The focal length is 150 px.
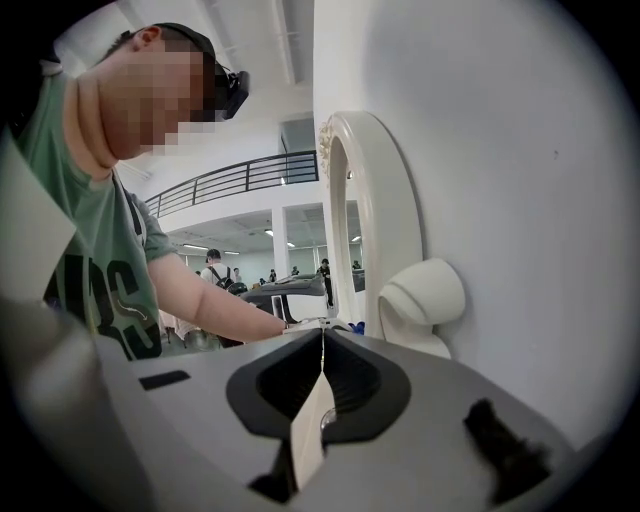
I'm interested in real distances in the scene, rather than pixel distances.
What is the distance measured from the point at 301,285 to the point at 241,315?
0.81 metres

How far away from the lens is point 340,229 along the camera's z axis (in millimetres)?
642

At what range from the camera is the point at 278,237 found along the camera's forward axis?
2777 millimetres

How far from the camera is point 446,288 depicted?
11.1 cm

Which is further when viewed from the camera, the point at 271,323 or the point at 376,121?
the point at 271,323

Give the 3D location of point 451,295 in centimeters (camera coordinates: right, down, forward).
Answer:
(11.6, 3.5, 10.8)

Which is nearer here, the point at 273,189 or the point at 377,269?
the point at 377,269

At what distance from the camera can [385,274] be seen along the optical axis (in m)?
0.16

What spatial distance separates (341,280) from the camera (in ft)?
2.15

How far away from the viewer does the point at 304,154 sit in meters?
2.87

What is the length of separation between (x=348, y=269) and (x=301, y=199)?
2456mm

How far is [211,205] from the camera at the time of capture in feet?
9.28

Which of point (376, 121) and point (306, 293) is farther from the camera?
point (306, 293)

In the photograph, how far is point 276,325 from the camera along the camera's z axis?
0.35 metres

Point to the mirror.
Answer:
(365, 220)

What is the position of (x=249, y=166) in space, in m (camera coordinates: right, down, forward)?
(-1.583, -1.995, 2.890)

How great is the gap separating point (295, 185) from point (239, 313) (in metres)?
2.90

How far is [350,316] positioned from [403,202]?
0.52m
